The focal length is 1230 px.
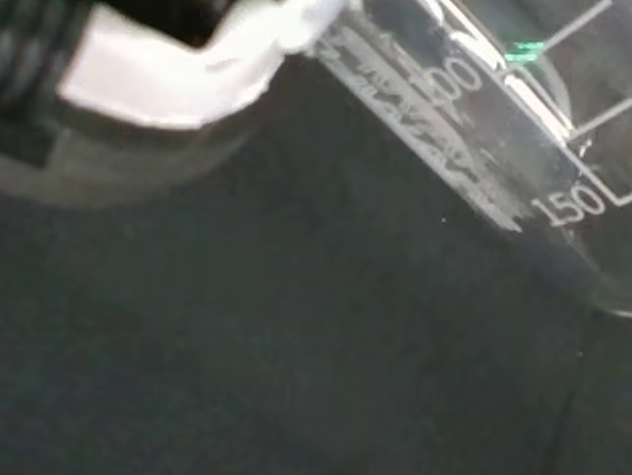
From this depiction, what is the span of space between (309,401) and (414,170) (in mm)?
65

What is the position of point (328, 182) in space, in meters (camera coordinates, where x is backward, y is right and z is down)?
(-0.293, 0.003, -0.013)

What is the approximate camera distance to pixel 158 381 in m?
0.26

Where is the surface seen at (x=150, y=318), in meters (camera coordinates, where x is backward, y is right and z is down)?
(-0.263, -0.035, 0.017)

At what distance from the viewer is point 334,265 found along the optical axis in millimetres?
292

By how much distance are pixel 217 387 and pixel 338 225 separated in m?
0.05

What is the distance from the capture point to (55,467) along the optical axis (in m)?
0.25

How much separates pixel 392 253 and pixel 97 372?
0.08m

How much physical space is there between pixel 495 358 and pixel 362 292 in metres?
0.05

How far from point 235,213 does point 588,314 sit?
0.12 m

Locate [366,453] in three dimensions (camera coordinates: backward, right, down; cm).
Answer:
(-29.4, 1.2, 5.2)

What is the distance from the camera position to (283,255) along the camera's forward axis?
0.932 ft

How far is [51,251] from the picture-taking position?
0.25 m

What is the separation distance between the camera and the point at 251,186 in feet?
0.92

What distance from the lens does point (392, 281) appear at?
303mm

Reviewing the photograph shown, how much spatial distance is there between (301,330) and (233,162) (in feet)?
0.14

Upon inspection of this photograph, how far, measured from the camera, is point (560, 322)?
0.34m

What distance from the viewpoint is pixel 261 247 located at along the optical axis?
0.28 metres
